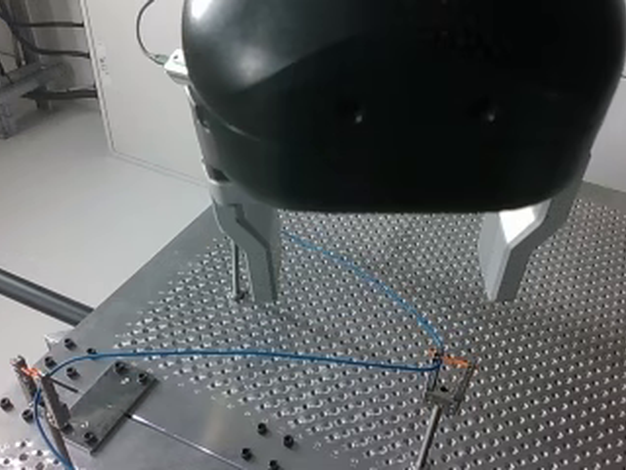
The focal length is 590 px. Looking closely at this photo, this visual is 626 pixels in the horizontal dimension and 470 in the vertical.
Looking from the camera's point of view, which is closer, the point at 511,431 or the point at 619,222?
the point at 511,431

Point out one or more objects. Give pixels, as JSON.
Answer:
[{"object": "post", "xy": [445, 376]}, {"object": "cable", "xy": [239, 353]}]

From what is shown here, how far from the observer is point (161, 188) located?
2106 millimetres

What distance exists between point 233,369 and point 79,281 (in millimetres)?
1227

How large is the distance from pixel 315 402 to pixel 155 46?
1.527m

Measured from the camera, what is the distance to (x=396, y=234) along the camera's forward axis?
0.867m

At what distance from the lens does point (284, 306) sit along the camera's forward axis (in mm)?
738

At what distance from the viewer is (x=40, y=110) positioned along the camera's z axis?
247.1cm

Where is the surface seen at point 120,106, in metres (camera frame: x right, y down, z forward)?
(-0.657, -0.437, 2.077)

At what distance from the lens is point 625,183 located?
55.03 inches

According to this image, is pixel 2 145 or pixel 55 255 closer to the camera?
pixel 55 255

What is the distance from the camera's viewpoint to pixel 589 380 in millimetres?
673

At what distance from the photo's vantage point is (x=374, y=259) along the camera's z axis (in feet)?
2.690

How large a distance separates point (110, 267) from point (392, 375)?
1.320 metres

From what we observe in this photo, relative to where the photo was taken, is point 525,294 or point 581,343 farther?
point 525,294

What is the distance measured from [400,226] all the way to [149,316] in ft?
1.250

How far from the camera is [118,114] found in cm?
210.5

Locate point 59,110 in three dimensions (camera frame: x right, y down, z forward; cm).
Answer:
(-102.8, -50.4, 248.3)
